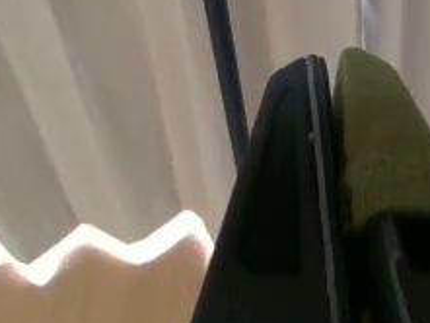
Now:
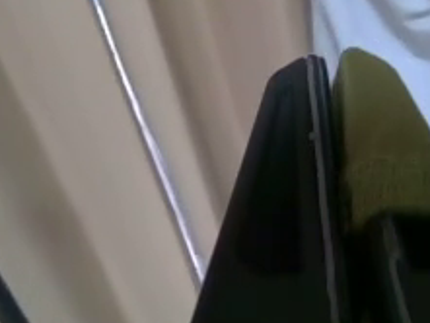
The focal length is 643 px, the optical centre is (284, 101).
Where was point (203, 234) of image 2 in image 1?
out of view
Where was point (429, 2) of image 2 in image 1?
out of view
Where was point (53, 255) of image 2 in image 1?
out of view
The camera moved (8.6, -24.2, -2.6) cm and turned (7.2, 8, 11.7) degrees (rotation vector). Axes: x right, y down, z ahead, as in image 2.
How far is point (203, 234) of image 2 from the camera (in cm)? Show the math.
In image 1: out of view, so can't triangulate
Estimated depth: about 81.5 cm
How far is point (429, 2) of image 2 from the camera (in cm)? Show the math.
In image 1: out of view, so can't triangulate
Estimated depth: about 62.0 cm
